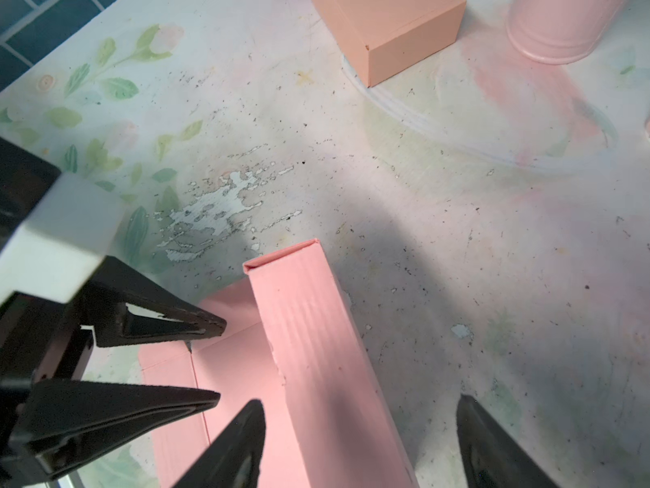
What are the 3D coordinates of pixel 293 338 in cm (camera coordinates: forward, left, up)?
(13.1, 1.4, -4.2)

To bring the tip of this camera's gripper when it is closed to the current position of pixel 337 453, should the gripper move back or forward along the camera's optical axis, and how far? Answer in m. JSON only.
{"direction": "forward", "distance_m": 0.022}

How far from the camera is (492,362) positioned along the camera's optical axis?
0.199 meters

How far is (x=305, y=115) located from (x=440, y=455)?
1.023ft

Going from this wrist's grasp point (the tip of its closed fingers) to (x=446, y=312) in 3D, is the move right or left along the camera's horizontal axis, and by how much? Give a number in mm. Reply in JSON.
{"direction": "right", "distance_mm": 91}

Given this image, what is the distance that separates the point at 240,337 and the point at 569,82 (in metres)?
0.383

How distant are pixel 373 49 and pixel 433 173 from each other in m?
0.117

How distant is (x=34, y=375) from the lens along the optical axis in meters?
0.125

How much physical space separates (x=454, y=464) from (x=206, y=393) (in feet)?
0.585

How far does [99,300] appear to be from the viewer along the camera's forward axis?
0.559 feet

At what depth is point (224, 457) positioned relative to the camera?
0.070 m

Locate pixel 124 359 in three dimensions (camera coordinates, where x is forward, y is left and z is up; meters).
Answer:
(0.265, 0.177, -0.097)

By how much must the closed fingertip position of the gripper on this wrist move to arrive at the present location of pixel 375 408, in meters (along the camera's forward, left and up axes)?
(0.026, -0.013, -0.014)

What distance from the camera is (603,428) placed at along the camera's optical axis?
17.1 cm

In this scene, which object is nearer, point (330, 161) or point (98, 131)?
point (330, 161)

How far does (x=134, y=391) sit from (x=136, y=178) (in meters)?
0.245

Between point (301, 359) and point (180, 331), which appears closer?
point (301, 359)

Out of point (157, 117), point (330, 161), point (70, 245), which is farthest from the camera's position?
point (157, 117)

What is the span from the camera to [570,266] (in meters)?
0.204

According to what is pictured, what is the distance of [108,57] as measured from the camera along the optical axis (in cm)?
38.3

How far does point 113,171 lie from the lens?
0.330 m

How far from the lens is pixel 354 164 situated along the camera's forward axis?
271mm

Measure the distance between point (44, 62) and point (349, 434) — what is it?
1.791ft

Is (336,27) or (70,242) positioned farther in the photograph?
(336,27)

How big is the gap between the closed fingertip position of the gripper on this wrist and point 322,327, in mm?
44

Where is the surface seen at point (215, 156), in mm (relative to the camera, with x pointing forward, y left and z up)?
(308, 111, 85)

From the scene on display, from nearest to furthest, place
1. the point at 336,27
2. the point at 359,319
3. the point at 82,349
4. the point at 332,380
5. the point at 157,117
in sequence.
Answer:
the point at 332,380
the point at 82,349
the point at 359,319
the point at 336,27
the point at 157,117
